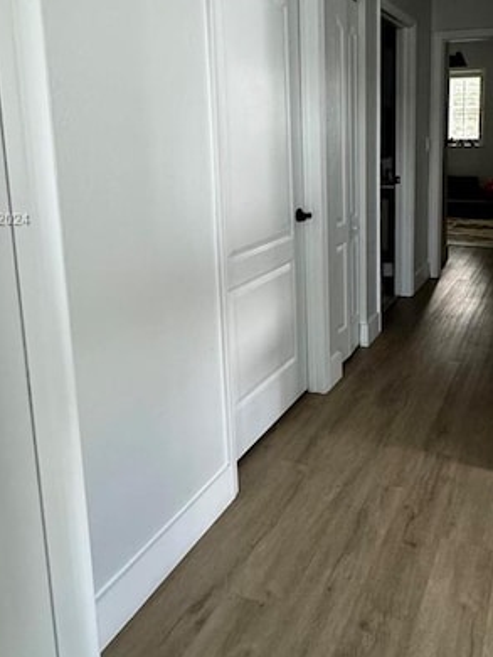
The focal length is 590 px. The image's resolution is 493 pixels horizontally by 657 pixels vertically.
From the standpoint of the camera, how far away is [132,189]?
5.18ft

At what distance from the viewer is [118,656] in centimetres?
177

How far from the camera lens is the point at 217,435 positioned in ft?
7.11

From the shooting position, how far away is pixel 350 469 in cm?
240

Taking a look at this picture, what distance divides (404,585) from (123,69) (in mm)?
1625

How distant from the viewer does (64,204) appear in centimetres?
139

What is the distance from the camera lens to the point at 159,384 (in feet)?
5.97

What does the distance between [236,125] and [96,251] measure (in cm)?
84

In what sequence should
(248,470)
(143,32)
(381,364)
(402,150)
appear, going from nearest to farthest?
1. (143,32)
2. (248,470)
3. (381,364)
4. (402,150)

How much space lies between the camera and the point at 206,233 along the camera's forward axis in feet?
6.27

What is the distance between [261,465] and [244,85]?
1470mm

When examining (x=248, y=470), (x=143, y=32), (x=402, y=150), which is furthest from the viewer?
(x=402, y=150)

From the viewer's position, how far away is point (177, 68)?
165 cm

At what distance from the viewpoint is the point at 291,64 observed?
2.39 m

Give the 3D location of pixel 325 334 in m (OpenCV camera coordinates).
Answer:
(0.40, 0.01, 2.92)

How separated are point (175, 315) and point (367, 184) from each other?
1.95 meters

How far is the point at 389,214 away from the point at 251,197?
234 centimetres

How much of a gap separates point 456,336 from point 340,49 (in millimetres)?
1880

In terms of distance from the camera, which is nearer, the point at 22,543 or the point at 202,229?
the point at 22,543

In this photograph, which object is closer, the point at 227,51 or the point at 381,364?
the point at 227,51

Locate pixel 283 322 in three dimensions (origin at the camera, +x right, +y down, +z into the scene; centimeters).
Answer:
(18, -4, 269)

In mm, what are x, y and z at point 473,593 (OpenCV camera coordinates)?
(657, 739, 1761)
